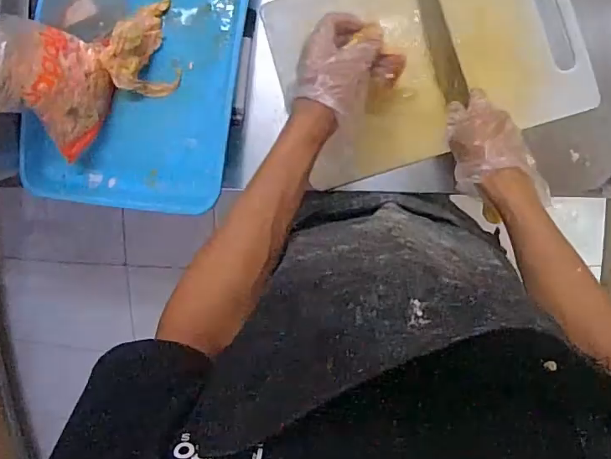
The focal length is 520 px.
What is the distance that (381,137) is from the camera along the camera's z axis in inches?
23.94

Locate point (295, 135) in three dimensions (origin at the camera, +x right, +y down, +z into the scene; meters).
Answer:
(-0.010, -0.085, 0.467)

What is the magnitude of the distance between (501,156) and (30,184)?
59.5cm

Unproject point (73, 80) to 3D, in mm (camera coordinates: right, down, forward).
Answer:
(-279, -169, 547)

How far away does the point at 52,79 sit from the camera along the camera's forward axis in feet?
1.709

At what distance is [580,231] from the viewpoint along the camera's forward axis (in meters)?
1.395

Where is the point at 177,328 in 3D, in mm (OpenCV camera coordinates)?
(-111, 84, 428)

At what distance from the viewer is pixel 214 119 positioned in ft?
2.055

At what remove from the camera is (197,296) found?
1.428ft

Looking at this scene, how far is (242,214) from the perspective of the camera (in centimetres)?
45.3

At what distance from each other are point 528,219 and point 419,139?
0.587 feet

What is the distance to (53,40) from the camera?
1.770 ft

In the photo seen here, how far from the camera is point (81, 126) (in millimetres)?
587

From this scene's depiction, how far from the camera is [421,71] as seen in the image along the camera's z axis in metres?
0.601
